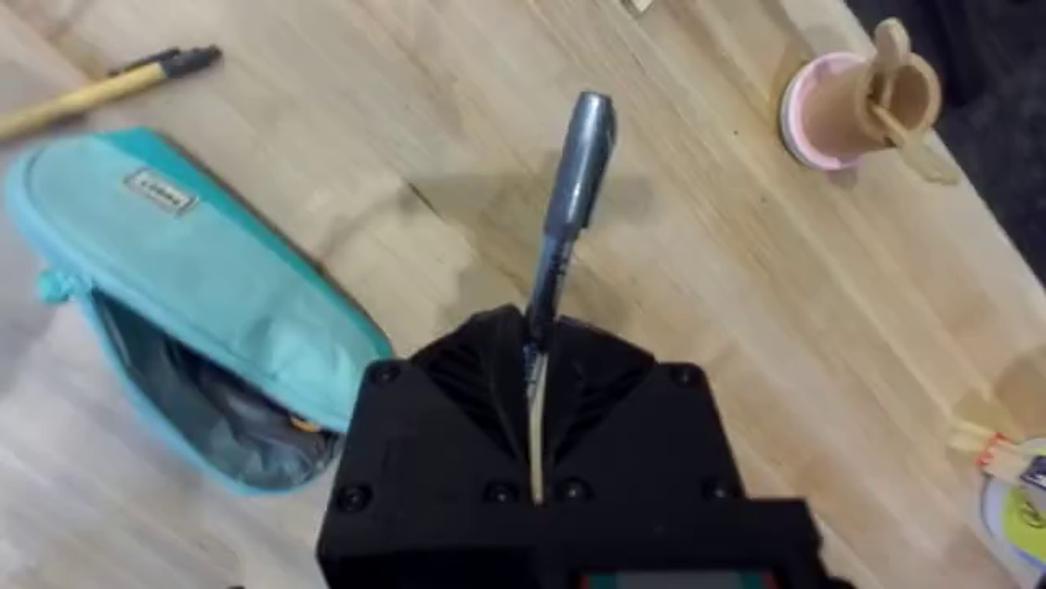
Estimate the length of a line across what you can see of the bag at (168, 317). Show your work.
Real size ≈ 10.8 cm
Edges: (118, 373), (257, 220)
Apparent size = sqrt((257 - 118)^2 + (373 - 220)^2) = 207 px
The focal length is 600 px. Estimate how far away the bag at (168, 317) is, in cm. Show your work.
Distance = focal length * real size / apparent size = 600 * 10.8 / 207 = 31.3 cm
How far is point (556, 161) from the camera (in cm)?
41.0
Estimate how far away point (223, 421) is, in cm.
34.5
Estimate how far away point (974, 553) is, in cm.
53.2
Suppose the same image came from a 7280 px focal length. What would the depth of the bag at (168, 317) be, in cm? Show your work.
Distance = focal length * real size / apparent size = 7280 * 10.8 / 207 = 379.8 cm
